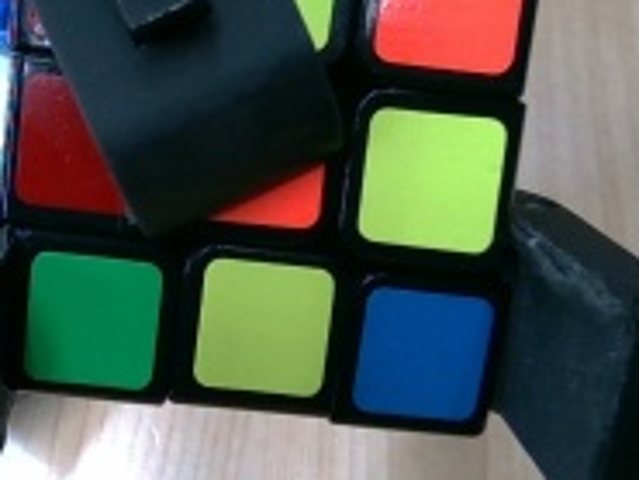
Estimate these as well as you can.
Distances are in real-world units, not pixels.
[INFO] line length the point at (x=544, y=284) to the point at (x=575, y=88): 0.108m
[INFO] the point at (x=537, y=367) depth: 0.088m
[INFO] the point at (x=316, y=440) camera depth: 0.172m
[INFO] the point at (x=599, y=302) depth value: 0.079m
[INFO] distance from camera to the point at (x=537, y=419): 0.089m
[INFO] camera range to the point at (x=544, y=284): 0.087m
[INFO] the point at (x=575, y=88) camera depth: 0.182m
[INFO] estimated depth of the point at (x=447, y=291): 0.089m
